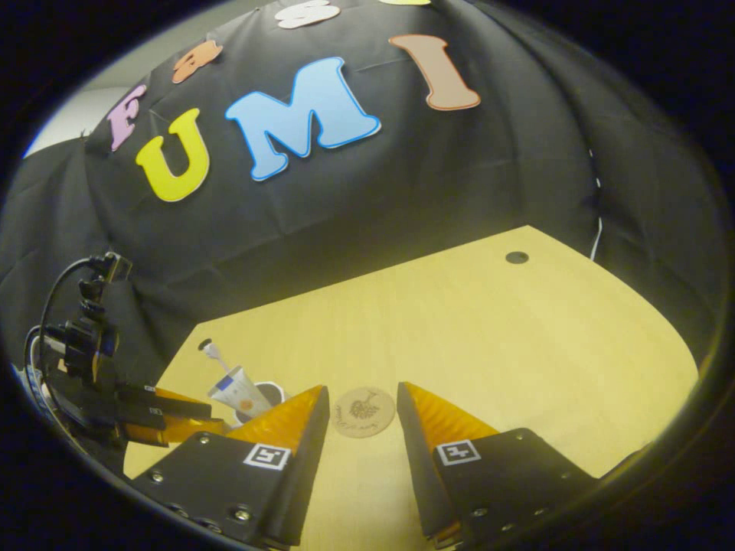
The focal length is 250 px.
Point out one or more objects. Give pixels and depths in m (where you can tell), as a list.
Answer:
- toothpaste tube (236, 391)
- round coaster (363, 411): 0.277 m

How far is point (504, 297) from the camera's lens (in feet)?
1.295

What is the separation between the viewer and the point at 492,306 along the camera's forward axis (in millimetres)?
387

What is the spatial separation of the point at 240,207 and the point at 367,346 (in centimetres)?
54.5

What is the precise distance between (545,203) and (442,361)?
600 millimetres

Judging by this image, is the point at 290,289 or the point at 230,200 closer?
the point at 230,200

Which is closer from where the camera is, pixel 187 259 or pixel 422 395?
pixel 422 395

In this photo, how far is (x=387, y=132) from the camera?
50.1 cm

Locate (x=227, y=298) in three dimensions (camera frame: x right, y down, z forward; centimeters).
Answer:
(-48.2, 8.6, 75.0)

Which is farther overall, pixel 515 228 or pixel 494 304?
pixel 515 228

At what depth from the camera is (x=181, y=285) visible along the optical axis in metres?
0.733

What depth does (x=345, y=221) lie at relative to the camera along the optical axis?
621 mm

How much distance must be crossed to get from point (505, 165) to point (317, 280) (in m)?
0.647

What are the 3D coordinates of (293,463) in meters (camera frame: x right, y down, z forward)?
(-0.026, 0.078, 0.062)

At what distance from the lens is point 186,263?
2.266ft

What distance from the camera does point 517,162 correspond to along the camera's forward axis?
19.91 inches

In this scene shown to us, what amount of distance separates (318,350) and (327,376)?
8.0 cm

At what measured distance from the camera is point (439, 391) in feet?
0.908
